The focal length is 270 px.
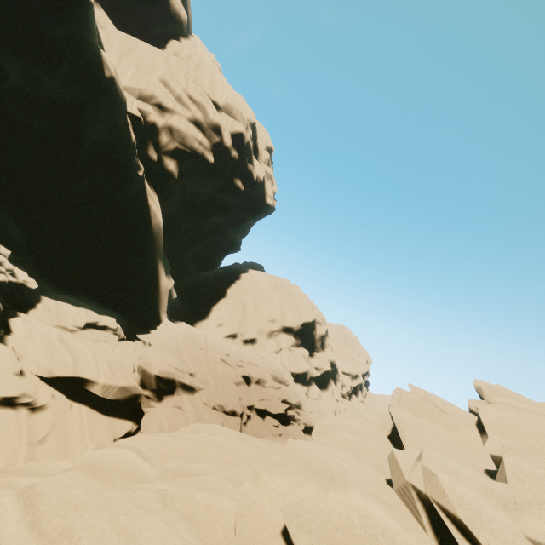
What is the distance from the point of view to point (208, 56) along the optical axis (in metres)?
38.8

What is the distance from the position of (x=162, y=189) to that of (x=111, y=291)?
952 cm

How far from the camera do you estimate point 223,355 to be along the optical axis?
18.4 metres

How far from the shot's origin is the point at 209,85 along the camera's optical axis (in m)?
30.6

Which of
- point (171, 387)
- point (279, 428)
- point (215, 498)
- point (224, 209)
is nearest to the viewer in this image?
point (215, 498)

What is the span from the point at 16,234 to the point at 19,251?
907 millimetres

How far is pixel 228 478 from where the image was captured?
3965 mm

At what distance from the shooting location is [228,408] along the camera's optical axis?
15.4m

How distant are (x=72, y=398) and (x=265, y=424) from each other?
40.3ft

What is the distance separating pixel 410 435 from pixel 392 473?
1.33 metres

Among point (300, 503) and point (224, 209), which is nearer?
point (300, 503)

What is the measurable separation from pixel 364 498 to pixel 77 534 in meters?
2.47

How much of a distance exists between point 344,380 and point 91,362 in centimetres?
3753

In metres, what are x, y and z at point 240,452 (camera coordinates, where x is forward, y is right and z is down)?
(5.24, -0.61, 3.46)

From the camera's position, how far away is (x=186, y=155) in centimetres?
2478

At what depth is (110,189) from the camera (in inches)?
719

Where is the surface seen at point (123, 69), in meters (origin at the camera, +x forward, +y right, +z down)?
(20.78, -11.40, -15.49)

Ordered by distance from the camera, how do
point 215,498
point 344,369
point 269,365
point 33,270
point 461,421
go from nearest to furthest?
point 215,498, point 461,421, point 33,270, point 269,365, point 344,369

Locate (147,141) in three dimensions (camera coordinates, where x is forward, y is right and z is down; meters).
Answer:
(21.17, -9.69, -10.16)

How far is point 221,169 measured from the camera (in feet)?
102

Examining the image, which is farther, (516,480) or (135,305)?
(135,305)

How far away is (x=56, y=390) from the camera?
9953 mm

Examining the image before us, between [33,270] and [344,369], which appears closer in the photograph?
[33,270]
